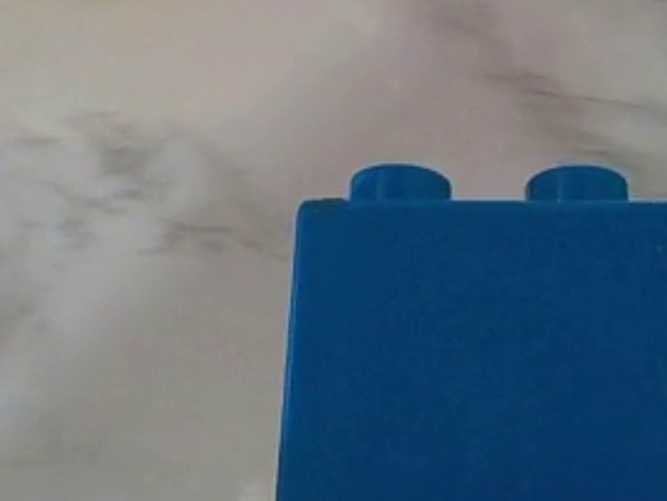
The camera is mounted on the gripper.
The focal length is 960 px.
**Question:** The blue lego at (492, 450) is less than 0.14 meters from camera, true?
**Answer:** yes

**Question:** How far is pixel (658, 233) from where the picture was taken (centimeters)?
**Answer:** 7.5

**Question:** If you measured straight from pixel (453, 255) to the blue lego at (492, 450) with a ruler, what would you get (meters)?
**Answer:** 0.016

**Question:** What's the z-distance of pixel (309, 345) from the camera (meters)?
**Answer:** 0.076

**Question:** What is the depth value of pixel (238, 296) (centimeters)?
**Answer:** 28.5

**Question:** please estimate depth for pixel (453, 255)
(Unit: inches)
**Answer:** 3.0

